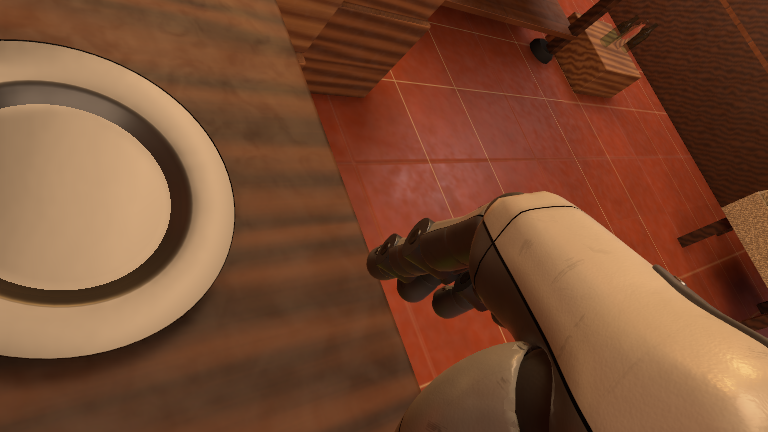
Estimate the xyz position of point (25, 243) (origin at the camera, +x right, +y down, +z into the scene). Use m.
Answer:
(-0.247, 0.019, 0.374)

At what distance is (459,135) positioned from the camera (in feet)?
7.202

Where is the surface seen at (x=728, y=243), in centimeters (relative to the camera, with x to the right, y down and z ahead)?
(221.4, 17.7, 348.3)

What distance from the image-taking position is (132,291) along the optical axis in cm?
39.2

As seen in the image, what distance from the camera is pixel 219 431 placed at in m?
0.399

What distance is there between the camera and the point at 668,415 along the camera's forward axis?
71mm

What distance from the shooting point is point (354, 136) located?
5.962ft

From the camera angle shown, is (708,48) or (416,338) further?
(708,48)

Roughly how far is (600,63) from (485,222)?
3153 millimetres

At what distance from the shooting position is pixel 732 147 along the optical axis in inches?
142.81

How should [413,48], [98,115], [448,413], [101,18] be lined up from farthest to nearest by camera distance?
[413,48] > [101,18] > [98,115] > [448,413]

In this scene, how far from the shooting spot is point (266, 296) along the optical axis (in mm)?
471

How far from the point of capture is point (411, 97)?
2.114 m

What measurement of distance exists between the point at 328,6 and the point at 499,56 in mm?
1733

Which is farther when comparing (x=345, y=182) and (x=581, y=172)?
(x=581, y=172)

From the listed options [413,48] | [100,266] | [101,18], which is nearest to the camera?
[100,266]

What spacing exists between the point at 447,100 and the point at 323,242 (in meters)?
1.826

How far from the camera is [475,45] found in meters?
2.626

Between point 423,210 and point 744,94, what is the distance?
2.906 meters

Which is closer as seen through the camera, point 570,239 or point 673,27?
point 570,239

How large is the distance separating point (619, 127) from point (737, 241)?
3.991ft

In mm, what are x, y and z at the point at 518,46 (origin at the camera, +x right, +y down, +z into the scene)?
(724, -912, 2916)

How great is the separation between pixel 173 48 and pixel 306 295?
275 mm
